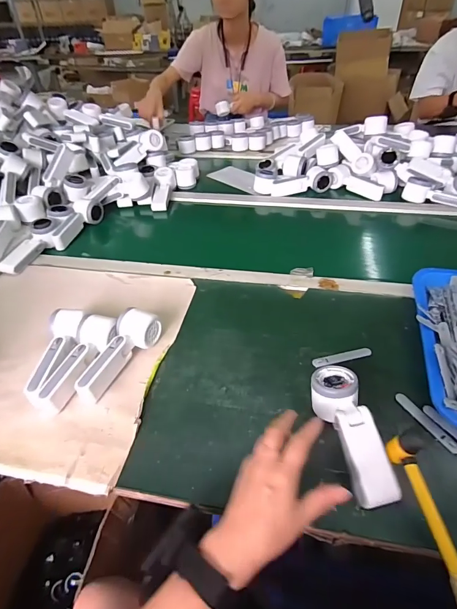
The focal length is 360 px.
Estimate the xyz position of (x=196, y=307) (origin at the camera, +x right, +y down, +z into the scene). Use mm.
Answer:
(-58, 5, 661)

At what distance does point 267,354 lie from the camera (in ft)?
1.877

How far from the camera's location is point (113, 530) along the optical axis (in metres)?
0.666

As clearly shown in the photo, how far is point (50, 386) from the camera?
49.5 cm

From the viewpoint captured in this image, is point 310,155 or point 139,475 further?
point 310,155

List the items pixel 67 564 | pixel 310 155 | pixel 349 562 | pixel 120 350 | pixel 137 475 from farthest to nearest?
pixel 310 155
pixel 67 564
pixel 349 562
pixel 120 350
pixel 137 475

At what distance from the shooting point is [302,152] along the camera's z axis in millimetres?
1004

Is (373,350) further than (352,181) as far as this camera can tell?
No

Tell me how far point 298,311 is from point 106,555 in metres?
0.553

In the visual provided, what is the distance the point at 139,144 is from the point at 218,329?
2.328 feet

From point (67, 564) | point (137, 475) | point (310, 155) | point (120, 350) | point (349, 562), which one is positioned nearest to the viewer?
point (137, 475)

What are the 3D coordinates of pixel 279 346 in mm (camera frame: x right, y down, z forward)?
(82, 68, 582)

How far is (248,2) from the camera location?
143.7 cm

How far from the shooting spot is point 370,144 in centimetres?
102.5

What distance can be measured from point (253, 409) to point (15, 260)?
603mm

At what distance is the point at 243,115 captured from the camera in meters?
1.653

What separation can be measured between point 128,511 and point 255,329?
0.479 m

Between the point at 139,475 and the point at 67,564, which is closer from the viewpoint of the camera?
the point at 139,475

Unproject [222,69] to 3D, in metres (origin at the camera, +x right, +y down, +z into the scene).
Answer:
(-0.028, -1.039, 1.587)

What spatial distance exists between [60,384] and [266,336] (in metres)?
0.319

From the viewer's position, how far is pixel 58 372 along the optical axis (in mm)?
509

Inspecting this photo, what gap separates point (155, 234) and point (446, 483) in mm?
941

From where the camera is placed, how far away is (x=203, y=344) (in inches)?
23.33
